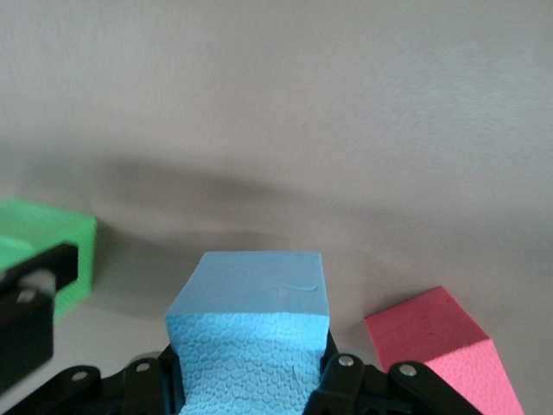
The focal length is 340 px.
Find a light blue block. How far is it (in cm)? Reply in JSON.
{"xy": [248, 319], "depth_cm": 11.8}
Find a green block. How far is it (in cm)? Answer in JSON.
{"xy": [33, 226], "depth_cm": 19.2}
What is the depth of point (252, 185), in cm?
21.9
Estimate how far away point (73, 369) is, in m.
0.109
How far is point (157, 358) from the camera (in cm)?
11.8
